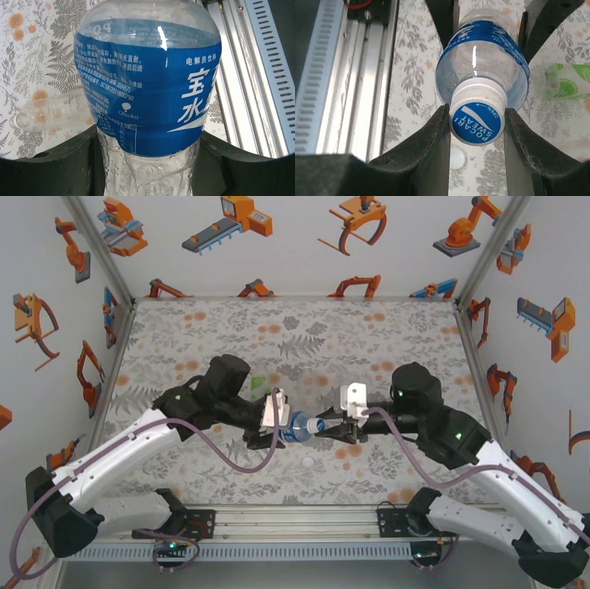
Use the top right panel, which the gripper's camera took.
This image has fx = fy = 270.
[request] How much left-right adjustment before the fingers are lined up with the half-hidden green bottle at column 573, row 80 (mm)?
[reply] 158 millimeters to the right
[request] How far the fingers are from the blue-label bottle at column 481, row 63 (mm)?
[reply] ~30 millimeters
[request] What is the remaining forward travel for the fingers to reach the half-hidden green bottle at column 573, row 80 (mm)?
[reply] ~216 millimeters
